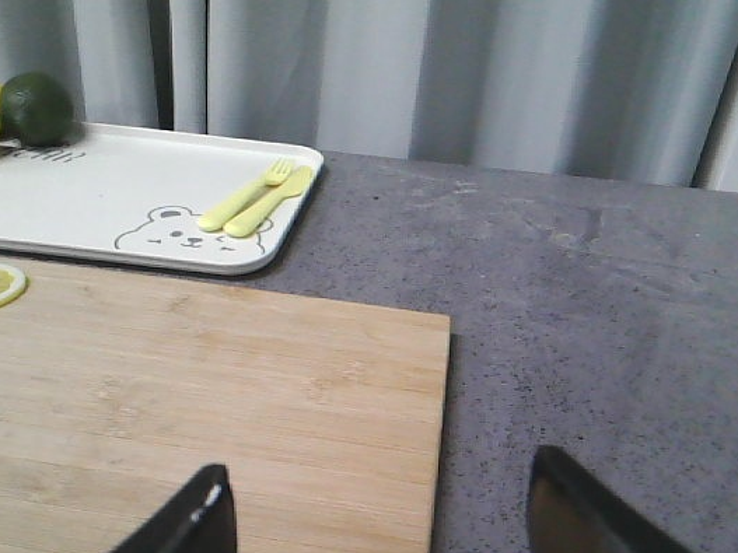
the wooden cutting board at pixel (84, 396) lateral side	left
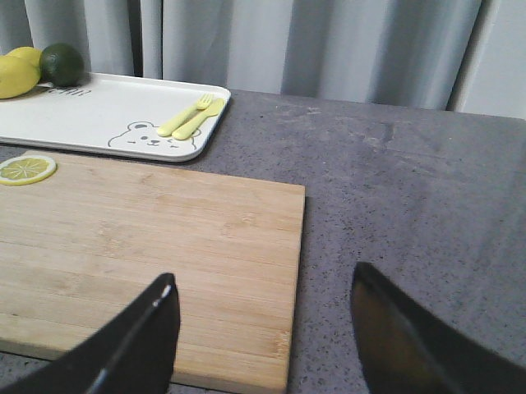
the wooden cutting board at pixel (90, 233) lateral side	left
